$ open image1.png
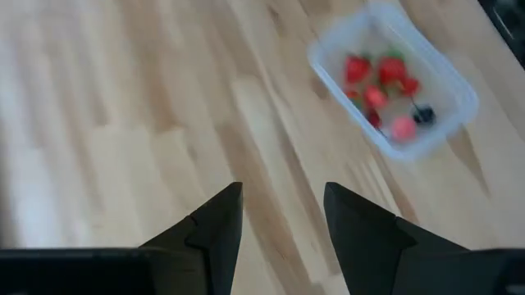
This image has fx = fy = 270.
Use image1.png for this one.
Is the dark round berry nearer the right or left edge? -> right
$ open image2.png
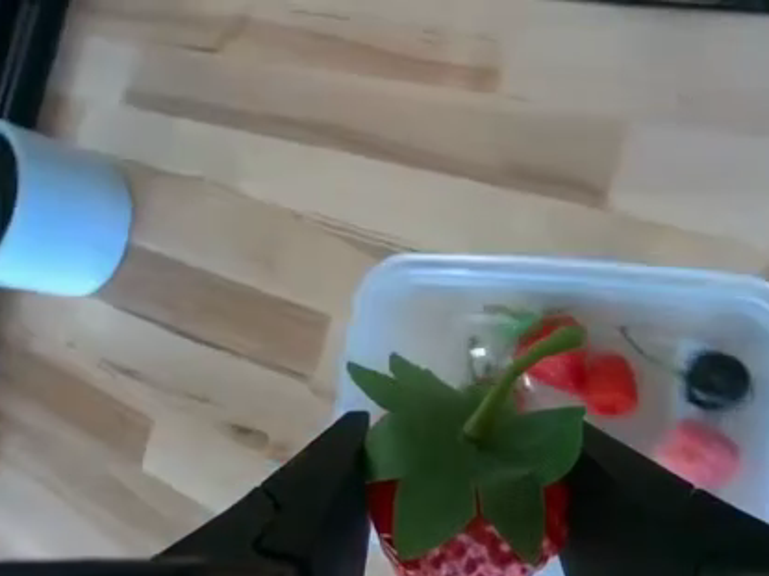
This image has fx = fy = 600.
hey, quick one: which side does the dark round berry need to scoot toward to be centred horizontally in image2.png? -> left
